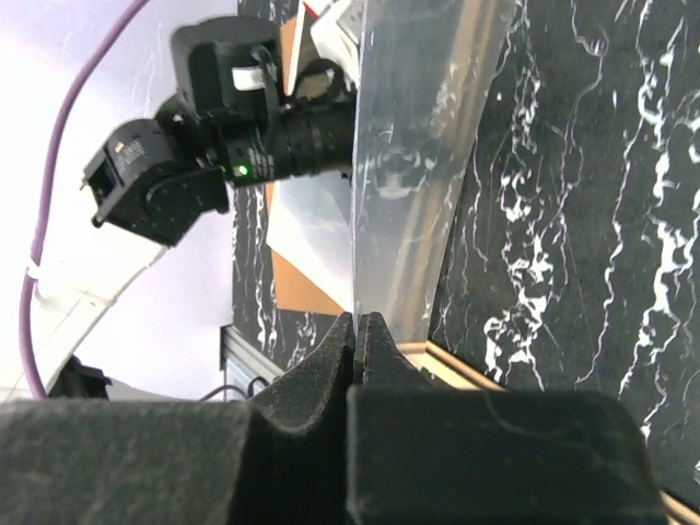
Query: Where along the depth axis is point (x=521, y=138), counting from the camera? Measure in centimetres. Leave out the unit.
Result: 40
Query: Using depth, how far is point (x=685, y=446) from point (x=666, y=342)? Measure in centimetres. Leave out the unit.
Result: 7
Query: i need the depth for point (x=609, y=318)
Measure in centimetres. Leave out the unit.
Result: 35
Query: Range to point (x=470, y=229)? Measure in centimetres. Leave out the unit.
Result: 45
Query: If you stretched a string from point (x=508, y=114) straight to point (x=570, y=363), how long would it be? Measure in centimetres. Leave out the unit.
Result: 22
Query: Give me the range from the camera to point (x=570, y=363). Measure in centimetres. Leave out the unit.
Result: 38
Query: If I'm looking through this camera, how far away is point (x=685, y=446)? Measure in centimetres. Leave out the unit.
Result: 31
